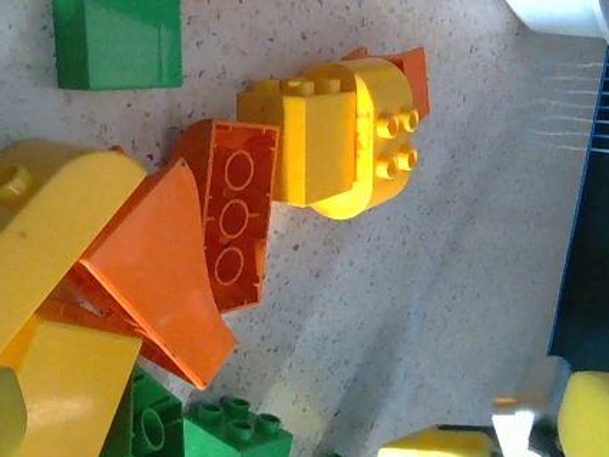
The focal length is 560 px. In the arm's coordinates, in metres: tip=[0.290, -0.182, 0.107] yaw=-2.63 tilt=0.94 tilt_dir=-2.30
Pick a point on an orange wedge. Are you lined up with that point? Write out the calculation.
Orange wedge: at (161, 281)
Going straight down, the gripper lands at: (67, 297)
Gap right in the picture ≈ 0.024 m
Gap up in the picture ≈ -0.002 m
Picture right, in the arm's axes = (cos(yaw), sin(yaw)) = (cos(-2.63), sin(-2.63)) = (-0.872, -0.490)
Picture up, in the arm's axes = (-sin(yaw), cos(yaw)) = (0.490, -0.872)
Move = gap right × picture right + gap up × picture up = 0.024 × (-0.872, -0.490) + (-0.002) × (0.490, -0.872) = (-0.022, -0.010) m
Goal = tip + move = (0.290, -0.182) + (-0.022, -0.010) = (0.268, -0.192) m
Length of the move = √((-0.022)² + (-0.010)²) = 0.024 m
Lined up (within 0.02 m)? 0.024 ≥ 0.02, so no
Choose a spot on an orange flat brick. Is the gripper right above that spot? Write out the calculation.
Orange flat brick: at (232, 217)
Going straight down, the gripper lands at: (67, 297)
Gap right in the picture ≈ 0.064 m
Gap up in the picture ≈ 0.006 m
Picture right, in the arm's axes = (cos(yaw), sin(yaw)) = (cos(-2.63), sin(-2.63)) = (-0.872, -0.490)
Picture up, in the arm's axes = (-sin(yaw), cos(yaw)) = (0.490, -0.872)
Move = gap right × picture right + gap up × picture up = 0.064 × (-0.872, -0.490) + 0.006 × (0.490, -0.872) = (-0.053, -0.037) m
Goal = tip + move = (0.290, -0.182) + (-0.053, -0.037) = (0.237, -0.219) m
Length of the move = √((-0.053)² + (-0.037)²) = 0.065 m
Lined up (within 0.02 m)? 0.065 ≥ 0.02, so no
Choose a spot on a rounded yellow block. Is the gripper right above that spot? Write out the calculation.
Rounded yellow block: at (3, 251)
Going straight down, the gripper lands at: (67, 297)
Gap right in the picture ≈ -0.016 m
Gap up in the picture ≈ 0.017 m
Picture right, in the arm's axes = (cos(yaw), sin(yaw)) = (cos(-2.63), sin(-2.63)) = (-0.872, -0.490)
Picture up, in the arm's axes = (-sin(yaw), cos(yaw)) = (0.490, -0.872)
Move = gap right × picture right + gap up × picture up = -0.016 × (-0.872, -0.490) + 0.017 × (0.490, -0.872) = (0.022, -0.007) m
Goal = tip + move = (0.290, -0.182) + (0.022, -0.007) = (0.312, -0.189) m
Length of the move = √(0.022² + (-0.007)²) = 0.023 m
Lined up (within 0.02 m)? 0.023 ≥ 0.02, so no
